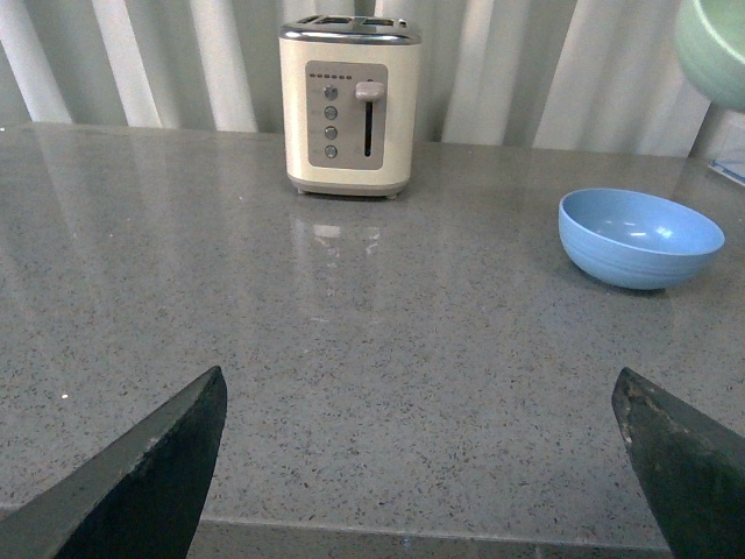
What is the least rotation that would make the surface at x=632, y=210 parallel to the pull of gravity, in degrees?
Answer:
12 degrees
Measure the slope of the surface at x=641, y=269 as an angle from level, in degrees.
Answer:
71 degrees
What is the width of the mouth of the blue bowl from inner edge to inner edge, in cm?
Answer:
12 centimetres
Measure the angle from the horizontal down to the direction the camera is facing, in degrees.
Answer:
32 degrees
